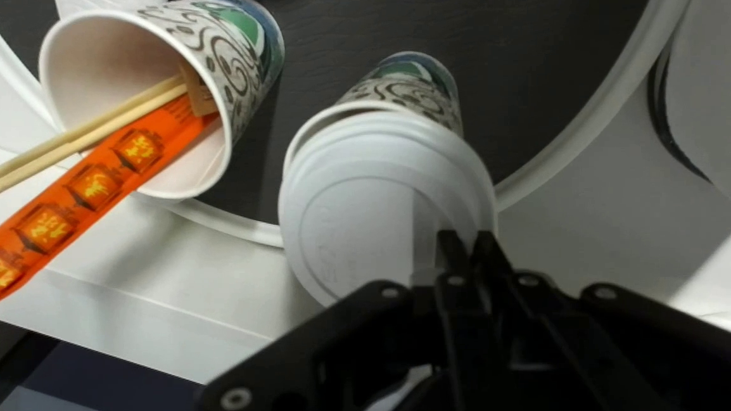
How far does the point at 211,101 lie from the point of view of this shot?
24.4 cm
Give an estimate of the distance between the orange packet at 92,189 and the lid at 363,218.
13.4 cm
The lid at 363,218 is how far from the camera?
17.7 cm
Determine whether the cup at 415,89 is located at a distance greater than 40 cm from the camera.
no
